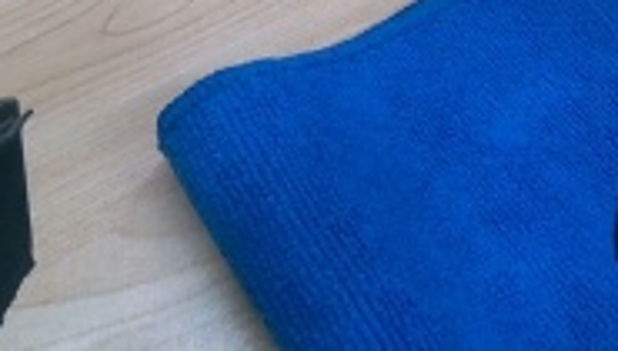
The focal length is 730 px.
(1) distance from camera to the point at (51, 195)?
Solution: 6.5in
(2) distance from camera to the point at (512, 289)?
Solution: 6.6in
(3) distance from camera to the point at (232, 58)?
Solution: 7.4in
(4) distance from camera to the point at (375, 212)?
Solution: 6.2in
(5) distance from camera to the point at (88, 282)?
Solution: 6.2in
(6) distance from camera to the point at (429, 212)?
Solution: 6.6in
